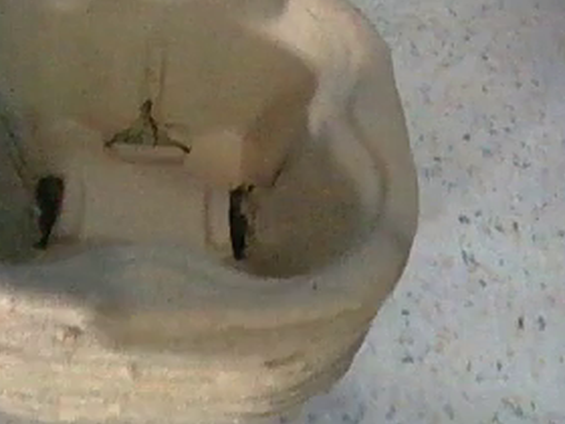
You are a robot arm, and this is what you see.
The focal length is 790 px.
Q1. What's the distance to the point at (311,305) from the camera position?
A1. Roughly 136 millimeters from the viewpoint.

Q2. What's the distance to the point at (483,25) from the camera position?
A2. Roughly 334 millimeters from the viewpoint.

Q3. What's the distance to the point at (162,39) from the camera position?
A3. Roughly 191 millimeters from the viewpoint.

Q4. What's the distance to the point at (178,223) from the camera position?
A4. Roughly 191 millimeters from the viewpoint.

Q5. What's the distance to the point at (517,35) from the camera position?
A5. Roughly 333 millimeters from the viewpoint.

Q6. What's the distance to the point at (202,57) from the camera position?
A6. Roughly 195 millimeters from the viewpoint.

